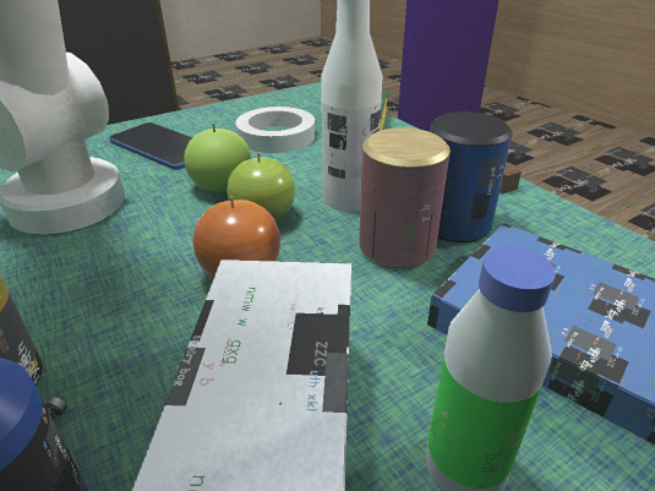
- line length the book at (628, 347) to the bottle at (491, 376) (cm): 17
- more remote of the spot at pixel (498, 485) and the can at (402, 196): can at (402, 196)
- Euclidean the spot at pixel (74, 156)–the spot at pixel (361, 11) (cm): 31
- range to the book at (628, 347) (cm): 34
